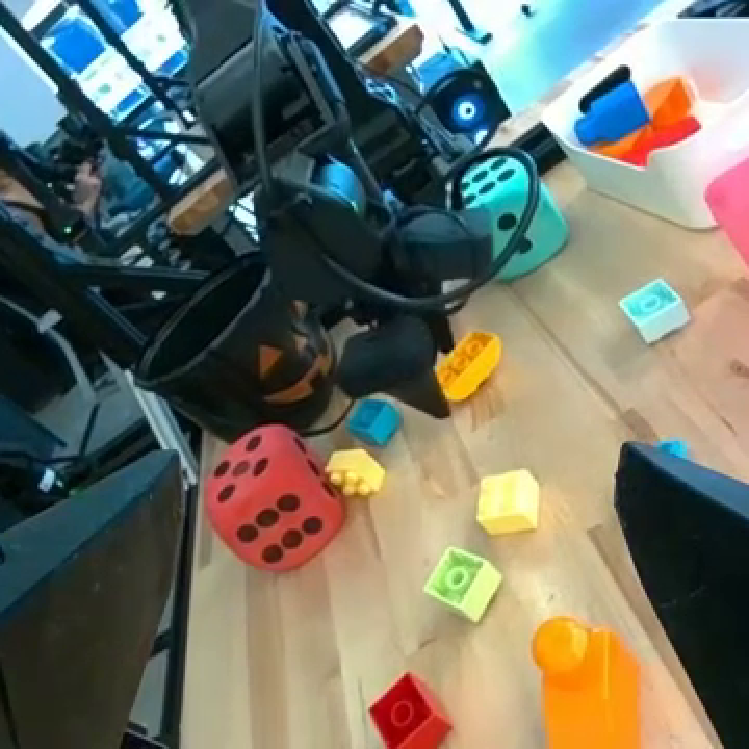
From the camera's view, which way should the gripper move to get away from the red block at (273, 498): left or right?

right

Which side of the red block at (273, 498) is its far side from the gripper, left or right, as the camera sees it?

left

